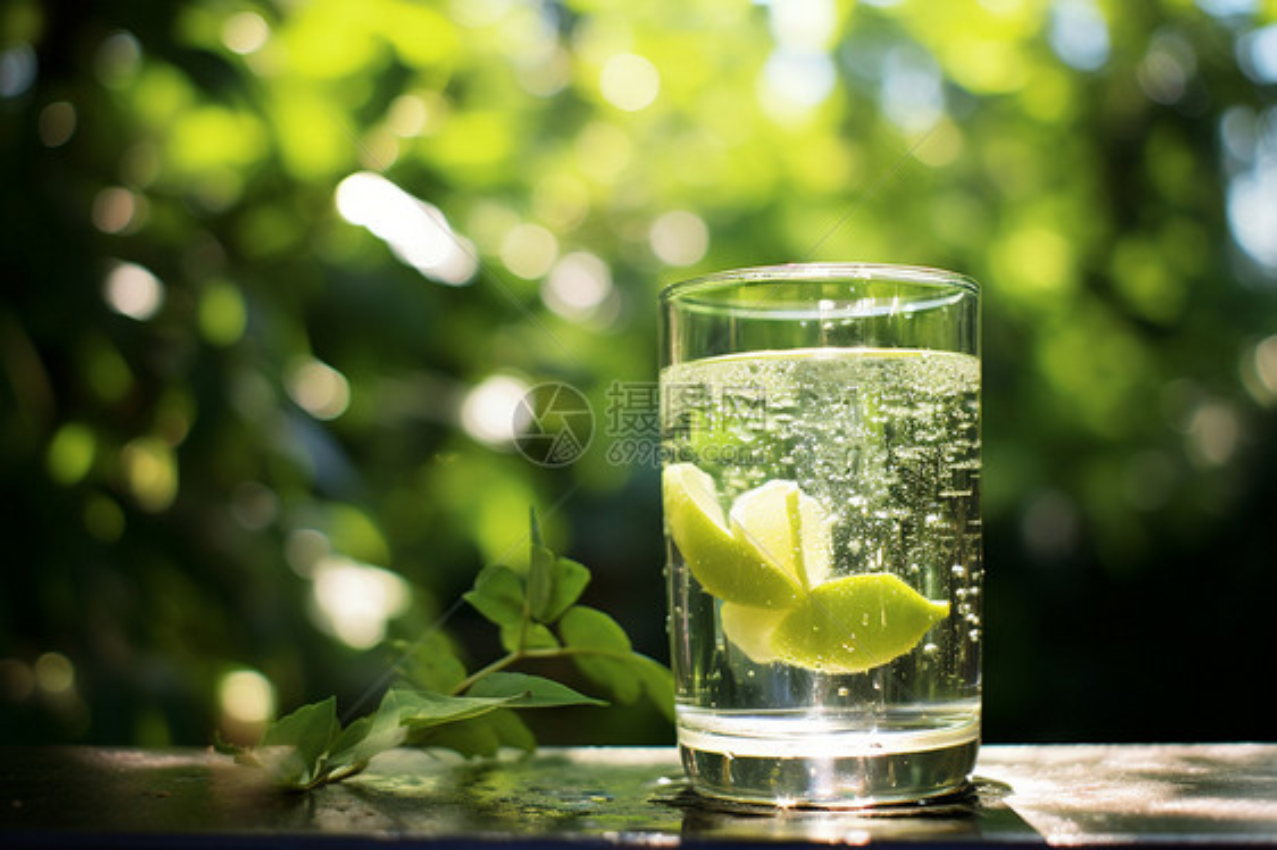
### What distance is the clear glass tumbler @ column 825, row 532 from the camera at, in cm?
41.5 centimeters

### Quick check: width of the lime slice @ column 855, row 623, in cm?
2.1 centimeters

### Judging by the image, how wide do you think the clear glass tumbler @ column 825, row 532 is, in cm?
7.2 centimeters

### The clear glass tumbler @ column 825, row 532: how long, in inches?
4.9 inches

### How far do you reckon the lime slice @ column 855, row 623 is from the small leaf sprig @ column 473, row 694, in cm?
10.2 centimeters

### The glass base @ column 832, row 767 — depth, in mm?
405 millimeters

